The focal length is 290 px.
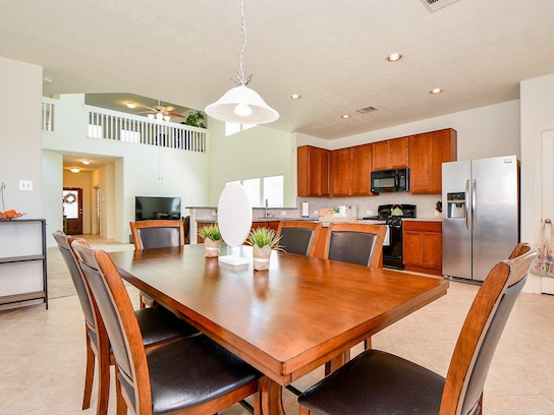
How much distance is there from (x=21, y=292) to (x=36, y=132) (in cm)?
166

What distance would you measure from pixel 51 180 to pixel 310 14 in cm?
772

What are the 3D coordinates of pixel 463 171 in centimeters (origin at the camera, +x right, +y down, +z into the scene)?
(255, -50, 392)

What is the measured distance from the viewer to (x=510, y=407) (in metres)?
1.51

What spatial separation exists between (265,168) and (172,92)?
3.46m

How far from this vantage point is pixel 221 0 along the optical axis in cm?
215

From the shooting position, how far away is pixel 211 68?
10.4 feet

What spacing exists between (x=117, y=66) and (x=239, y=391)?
3363 mm

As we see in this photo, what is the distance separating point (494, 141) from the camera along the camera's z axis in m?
4.22

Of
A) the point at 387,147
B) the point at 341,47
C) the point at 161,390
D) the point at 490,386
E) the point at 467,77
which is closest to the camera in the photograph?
the point at 161,390

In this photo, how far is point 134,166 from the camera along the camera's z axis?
7936mm

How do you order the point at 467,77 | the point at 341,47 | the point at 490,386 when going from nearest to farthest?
the point at 490,386, the point at 341,47, the point at 467,77

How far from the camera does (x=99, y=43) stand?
8.88 feet

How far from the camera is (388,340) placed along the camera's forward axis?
2.32 metres

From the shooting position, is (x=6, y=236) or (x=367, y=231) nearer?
(x=367, y=231)

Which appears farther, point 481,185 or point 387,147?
point 387,147

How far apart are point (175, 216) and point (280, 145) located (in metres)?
3.86

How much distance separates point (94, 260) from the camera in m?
0.83

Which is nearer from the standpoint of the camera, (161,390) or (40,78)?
(161,390)

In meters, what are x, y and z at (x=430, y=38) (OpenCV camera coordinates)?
(1.37, -1.51, 2.56)

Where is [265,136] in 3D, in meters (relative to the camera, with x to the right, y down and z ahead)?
(-0.27, -1.71, 7.12)

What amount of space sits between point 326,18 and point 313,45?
0.38 m

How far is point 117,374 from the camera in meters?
1.12
